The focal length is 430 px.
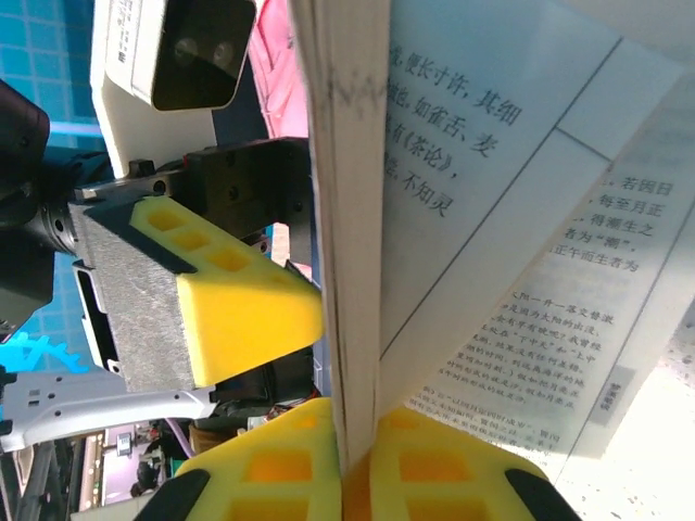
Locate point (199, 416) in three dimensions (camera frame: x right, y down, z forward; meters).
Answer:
(-0.171, 0.173, 0.483)

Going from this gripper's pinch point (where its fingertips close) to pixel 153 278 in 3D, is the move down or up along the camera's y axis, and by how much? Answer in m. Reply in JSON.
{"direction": "up", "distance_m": 0.031}

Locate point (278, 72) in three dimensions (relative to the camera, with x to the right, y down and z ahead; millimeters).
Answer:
(-79, -216, 475)

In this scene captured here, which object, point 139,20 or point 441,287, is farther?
point 139,20

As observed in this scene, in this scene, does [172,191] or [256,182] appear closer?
[172,191]

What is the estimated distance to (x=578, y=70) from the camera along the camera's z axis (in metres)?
0.084

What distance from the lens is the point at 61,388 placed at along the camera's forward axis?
41.9 centimetres

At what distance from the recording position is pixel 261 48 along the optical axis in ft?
1.617

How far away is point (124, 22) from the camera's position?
13.8 centimetres

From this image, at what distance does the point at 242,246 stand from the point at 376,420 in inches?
2.64

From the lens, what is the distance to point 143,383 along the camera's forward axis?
12.5 centimetres

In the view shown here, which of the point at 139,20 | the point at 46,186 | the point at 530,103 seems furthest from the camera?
the point at 46,186

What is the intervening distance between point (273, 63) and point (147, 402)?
0.399 meters

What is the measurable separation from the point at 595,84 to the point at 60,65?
0.745 m

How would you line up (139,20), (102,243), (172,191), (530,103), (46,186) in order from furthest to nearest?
(46,186) → (172,191) → (139,20) → (102,243) → (530,103)

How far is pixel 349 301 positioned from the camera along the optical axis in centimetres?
6.8

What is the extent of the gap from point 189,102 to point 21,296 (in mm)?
143

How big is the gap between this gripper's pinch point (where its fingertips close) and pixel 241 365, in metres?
0.038

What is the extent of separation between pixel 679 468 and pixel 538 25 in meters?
0.214

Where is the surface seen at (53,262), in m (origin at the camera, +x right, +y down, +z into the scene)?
(-0.166, -0.002, 0.236)

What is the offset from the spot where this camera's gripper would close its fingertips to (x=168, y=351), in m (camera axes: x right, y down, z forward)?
(-0.050, -0.012, 0.020)

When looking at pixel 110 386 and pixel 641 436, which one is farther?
pixel 110 386

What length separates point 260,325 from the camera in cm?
11.2

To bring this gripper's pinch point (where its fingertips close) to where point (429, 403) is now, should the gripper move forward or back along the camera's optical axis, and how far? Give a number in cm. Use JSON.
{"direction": "forward", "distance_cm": 5.7}

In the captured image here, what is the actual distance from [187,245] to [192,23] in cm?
7.9

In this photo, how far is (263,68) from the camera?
49.8 centimetres

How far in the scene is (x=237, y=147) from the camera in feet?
0.608
